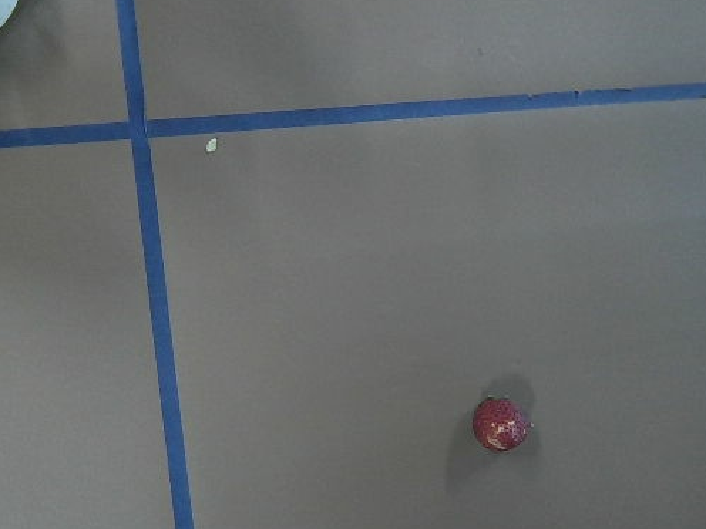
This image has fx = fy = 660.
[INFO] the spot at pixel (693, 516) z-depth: 0.420 meters
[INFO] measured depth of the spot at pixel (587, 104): 0.421 meters
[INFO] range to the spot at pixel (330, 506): 0.379 meters
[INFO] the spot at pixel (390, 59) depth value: 0.400 meters
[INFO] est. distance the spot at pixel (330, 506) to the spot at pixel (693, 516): 0.235 meters
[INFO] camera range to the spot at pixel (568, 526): 0.405 meters
